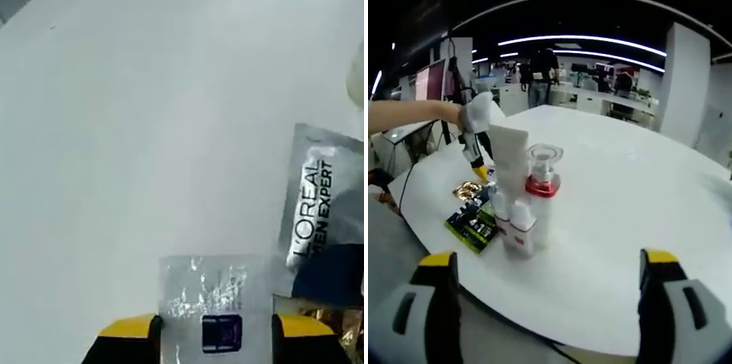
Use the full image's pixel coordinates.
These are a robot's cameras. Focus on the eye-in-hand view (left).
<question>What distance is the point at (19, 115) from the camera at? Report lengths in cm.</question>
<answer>22.7 cm</answer>
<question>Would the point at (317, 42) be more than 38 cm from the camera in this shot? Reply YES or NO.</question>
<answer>NO</answer>
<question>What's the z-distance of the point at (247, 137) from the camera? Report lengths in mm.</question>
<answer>157 mm</answer>
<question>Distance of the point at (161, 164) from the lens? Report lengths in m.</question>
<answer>0.162 m</answer>
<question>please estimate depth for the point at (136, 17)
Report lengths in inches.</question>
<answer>10.0 in</answer>
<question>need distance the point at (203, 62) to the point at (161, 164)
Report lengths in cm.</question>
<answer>10.5 cm</answer>
